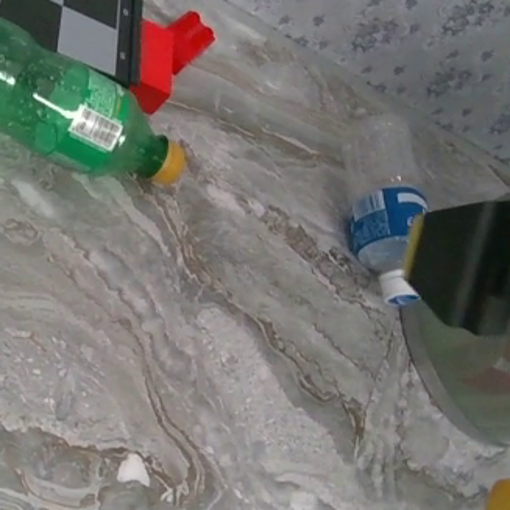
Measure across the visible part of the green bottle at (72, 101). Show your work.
Real size ≈ 5.7 cm
Edges: (46, 155), (89, 69)
Size in pixels = √((89 − 46)² + (155 − 69)²) = 96 px
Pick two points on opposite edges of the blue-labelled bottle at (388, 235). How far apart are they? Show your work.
Real size ≈ 16.7 cm
Edges: (380, 115), (394, 305)
Size in pixels = √((394 − 380)² + (305 − 115)²) = 191 px
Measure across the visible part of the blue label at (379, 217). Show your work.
Real size ≈ 6.4 cm
Edges: (349, 229), (425, 200)
Size in pixels = √((425 − 349)² + (229 − 200)²) = 81 px
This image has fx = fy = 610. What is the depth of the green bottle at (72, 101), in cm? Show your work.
Depth = focal length × real size / size in pixels = 610 × 5.7 / 96 = 36.2 cm
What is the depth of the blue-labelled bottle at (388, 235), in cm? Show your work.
Depth = focal length × real size / size in pixels = 610 × 16.7 / 191 = 53.3 cm
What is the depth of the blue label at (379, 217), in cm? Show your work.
Depth = focal length × real size / size in pixels = 610 × 6.4 / 81 = 48.2 cm
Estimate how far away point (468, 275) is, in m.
0.275
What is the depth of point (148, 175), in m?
0.422
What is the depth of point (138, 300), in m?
0.406
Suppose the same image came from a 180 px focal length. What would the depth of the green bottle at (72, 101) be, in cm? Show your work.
Depth = focal length × real size / size in pixels = 180 × 5.7 / 96 = 10.7 cm
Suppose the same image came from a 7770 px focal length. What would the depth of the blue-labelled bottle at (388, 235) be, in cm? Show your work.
Depth = focal length × real size / size in pixels = 7770 × 16.7 / 191 = 679.4 cm
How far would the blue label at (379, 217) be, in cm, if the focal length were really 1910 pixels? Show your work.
Depth = focal length × real size / size in pixels = 1910 × 6.4 / 81 = 150.9 cm
